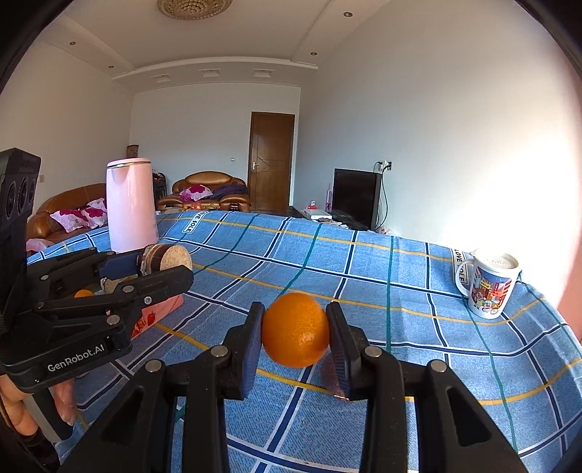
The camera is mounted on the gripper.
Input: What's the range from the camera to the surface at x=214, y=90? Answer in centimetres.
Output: It's roughly 334.3cm from the lens.
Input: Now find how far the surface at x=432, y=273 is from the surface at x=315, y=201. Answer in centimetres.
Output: 300.9cm
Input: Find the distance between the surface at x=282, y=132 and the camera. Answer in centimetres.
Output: The surface at x=282, y=132 sits about 406.0cm away.
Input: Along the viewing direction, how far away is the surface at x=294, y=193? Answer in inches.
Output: Maybe 176.7in.
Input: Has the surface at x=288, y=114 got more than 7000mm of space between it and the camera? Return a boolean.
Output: False
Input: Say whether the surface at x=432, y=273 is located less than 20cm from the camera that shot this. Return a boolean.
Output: False
